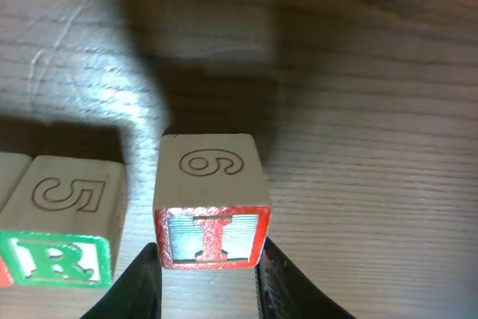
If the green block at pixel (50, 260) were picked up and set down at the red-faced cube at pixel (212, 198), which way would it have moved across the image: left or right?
right

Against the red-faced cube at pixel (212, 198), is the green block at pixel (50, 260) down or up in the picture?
down

